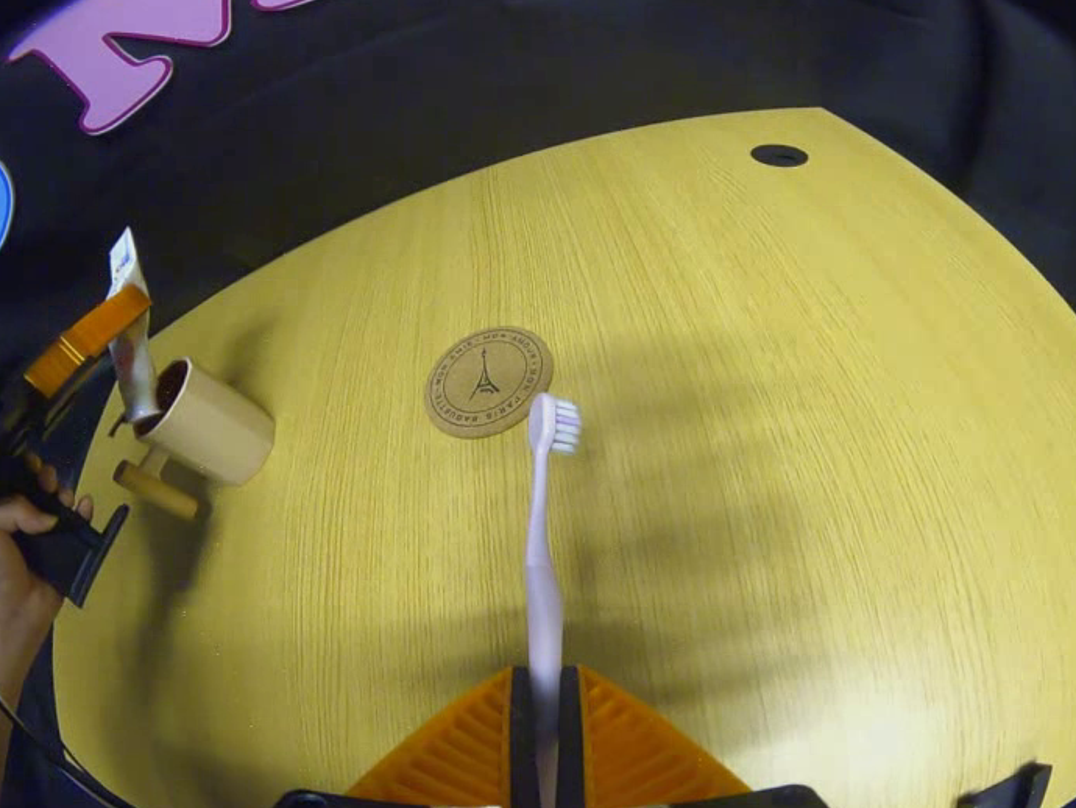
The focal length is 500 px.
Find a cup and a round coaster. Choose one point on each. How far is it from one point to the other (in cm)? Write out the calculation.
Cup: at (214, 429), depth ~ 31.7 cm
Round coaster: at (484, 382), depth ~ 32.5 cm
Difference across the image ~ 20.4 cm
Depth difference = 32.5 - 31.7 = 0.8 cm
Distance = sqrt(difference across the image**2 + depth difference**2) = sqrt(20.4**2 + 0.8**2) = 20.4 cm
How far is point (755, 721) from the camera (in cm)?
18.1
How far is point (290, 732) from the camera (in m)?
0.248
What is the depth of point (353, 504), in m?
0.315
